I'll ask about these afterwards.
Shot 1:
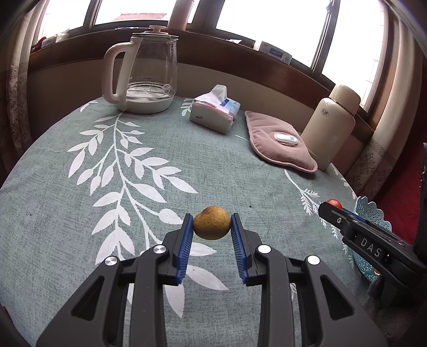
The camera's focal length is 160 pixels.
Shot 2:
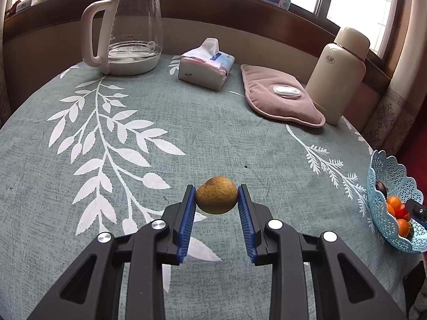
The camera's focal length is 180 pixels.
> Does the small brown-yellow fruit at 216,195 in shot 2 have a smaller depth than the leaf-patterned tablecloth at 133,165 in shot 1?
Yes.
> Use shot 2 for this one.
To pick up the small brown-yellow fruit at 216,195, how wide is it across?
2.7cm.
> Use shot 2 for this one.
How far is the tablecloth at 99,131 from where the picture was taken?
19.8cm.
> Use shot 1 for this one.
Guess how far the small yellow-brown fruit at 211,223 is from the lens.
10.8cm.
